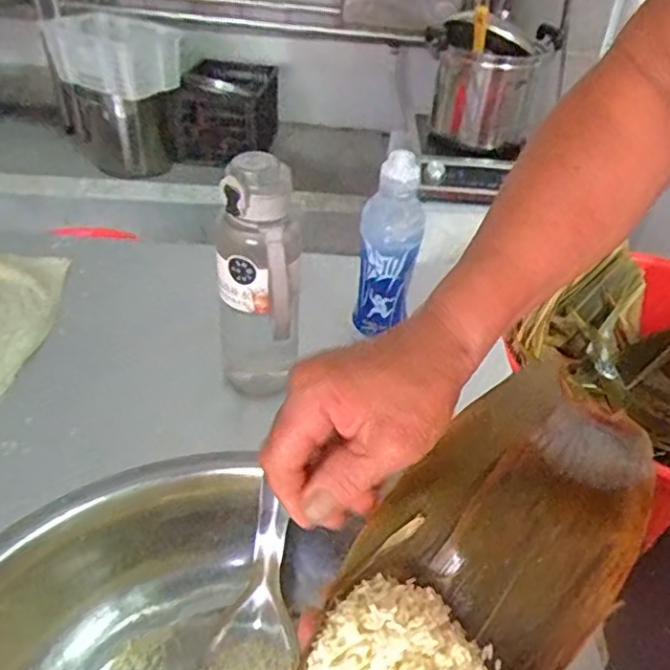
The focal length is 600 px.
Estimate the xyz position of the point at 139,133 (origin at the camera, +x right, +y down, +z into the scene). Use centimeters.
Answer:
(-65.8, -67.9, 212.4)

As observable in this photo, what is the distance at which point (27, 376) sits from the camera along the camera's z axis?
2.180ft

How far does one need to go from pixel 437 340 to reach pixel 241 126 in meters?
2.15

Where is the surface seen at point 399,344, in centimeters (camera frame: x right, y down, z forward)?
(3.0, 0.5, 27.6)

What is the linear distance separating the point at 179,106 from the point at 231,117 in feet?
0.63

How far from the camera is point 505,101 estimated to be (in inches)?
52.54

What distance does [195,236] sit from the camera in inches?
65.21

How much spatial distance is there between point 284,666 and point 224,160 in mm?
2002

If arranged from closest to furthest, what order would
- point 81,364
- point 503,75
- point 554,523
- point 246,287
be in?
point 554,523, point 246,287, point 81,364, point 503,75

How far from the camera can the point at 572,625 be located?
10.14 inches

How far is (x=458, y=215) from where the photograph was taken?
1.38 meters

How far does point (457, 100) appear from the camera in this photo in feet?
4.59

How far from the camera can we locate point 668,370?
0.97m

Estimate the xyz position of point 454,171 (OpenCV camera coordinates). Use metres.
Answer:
(0.266, -0.360, 1.340)

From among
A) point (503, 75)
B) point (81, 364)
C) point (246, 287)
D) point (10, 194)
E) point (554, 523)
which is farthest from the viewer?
point (10, 194)

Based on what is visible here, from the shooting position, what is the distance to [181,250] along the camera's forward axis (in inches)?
34.68

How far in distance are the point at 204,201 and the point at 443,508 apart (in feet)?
5.14

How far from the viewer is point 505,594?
269 mm

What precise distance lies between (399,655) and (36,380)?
0.55m

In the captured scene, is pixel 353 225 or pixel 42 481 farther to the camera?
pixel 353 225

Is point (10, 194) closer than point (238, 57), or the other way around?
point (10, 194)

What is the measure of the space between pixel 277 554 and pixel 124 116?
6.555ft

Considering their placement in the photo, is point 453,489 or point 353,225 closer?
point 453,489
